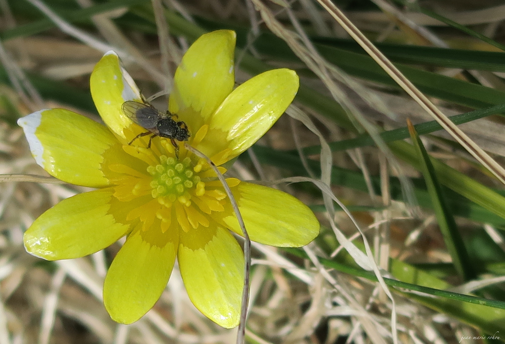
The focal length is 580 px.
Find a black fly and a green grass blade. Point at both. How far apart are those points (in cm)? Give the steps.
Black fly: at (156, 123), depth ≈ 5.3 cm
Green grass blade: at (443, 211), depth ≈ 5.5 cm
Difference in the image plane ≈ 2.8 cm
Depth difference = 5.5 - 5.3 = 0.2 cm
Straight-line distance = √(difference in the image plane² + depth difference²) = √(2.8² + 0.2²) = 2.8 cm
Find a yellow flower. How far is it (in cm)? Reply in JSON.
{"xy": [166, 184], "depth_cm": 5.4}
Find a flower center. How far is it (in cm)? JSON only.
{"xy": [169, 187], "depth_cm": 5.4}
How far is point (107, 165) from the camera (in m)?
0.05
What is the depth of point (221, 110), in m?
0.05
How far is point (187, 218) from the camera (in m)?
0.05
